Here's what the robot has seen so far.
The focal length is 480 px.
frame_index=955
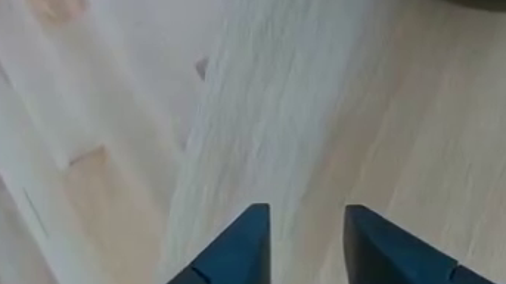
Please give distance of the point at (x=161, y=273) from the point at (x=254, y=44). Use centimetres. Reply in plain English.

Taking depth into account, the point at (x=161, y=273) and the point at (x=254, y=44) are 9.7 cm apart.

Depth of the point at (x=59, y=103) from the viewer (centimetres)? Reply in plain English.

The point at (x=59, y=103) appears at a camera distance of 36.2 cm.

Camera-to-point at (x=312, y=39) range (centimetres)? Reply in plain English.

The z-distance from the camera to the point at (x=312, y=39) is 17.5 cm.

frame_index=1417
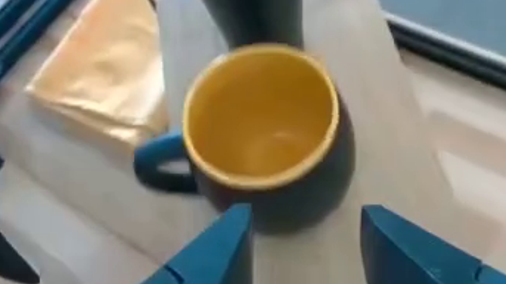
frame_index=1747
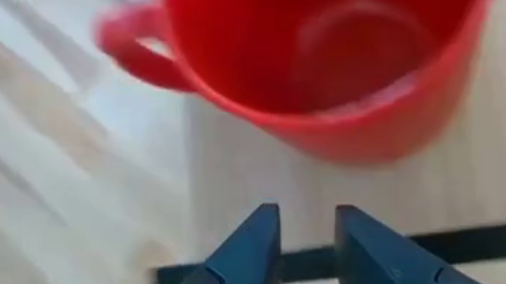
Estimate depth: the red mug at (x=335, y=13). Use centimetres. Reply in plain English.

From the lens, the red mug at (x=335, y=13) is about 17.5 cm away.

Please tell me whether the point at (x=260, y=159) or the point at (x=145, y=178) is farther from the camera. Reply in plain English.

Ranking the point at (x=260, y=159) and the point at (x=145, y=178) by depth, the farther comes out as the point at (x=145, y=178).

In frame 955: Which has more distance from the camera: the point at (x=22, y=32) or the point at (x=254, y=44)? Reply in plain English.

Of the point at (x=254, y=44) and the point at (x=22, y=32), the more remote from the camera is the point at (x=22, y=32).

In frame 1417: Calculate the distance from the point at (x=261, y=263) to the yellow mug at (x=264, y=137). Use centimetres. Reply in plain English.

The direct distance between the point at (x=261, y=263) and the yellow mug at (x=264, y=137) works out to 9.0 cm.

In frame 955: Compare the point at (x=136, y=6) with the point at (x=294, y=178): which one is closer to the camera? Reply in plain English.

Between the point at (x=294, y=178) and the point at (x=136, y=6), the nearer to the camera turns out to be the point at (x=294, y=178).

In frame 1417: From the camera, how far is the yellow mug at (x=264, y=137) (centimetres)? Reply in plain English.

The distance between the lens and the yellow mug at (x=264, y=137) is 31.6 cm.

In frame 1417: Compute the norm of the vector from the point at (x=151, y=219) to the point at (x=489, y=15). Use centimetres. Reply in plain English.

The point at (x=489, y=15) lies at a distance from the point at (x=151, y=219) of about 144.4 cm.

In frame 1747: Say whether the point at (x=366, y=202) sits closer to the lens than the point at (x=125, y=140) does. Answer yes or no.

yes

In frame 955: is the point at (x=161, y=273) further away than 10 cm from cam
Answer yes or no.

yes

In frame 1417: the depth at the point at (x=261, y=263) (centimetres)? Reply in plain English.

In camera coordinates, the point at (x=261, y=263) has a depth of 33.3 cm.

